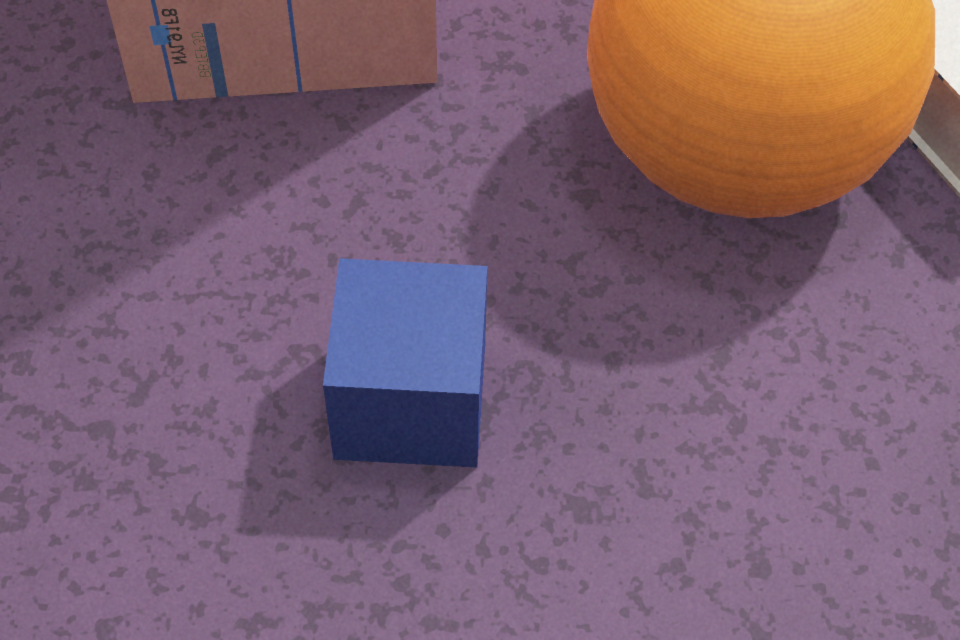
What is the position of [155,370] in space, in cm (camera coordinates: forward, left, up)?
(28.9, 6.0, -0.9)

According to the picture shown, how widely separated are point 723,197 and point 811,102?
0.026m

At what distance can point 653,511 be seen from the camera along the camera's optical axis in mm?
274

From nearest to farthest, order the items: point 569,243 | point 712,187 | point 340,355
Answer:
point 340,355 → point 712,187 → point 569,243

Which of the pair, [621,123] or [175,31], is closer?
[621,123]

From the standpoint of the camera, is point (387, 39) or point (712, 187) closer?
point (712, 187)

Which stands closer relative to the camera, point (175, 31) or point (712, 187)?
point (712, 187)

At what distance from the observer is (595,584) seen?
267mm

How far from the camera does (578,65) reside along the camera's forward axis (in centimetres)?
33.1

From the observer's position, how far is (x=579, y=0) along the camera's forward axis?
13.45 inches

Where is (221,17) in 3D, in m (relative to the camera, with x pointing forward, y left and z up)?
(0.305, 0.050, 0.059)

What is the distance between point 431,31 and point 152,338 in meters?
0.083

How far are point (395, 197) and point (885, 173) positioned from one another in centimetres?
9.9

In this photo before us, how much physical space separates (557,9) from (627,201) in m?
0.054

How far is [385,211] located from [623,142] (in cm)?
5.0

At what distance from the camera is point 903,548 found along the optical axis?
0.271m

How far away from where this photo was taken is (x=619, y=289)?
0.300m

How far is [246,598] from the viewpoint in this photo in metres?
0.264

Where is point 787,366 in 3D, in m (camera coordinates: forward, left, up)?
(0.291, -0.057, -0.009)

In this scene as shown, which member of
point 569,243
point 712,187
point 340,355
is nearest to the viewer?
point 340,355

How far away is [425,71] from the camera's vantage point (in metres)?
0.324

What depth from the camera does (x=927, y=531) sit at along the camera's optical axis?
0.273 m

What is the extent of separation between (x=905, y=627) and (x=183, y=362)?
0.136 m
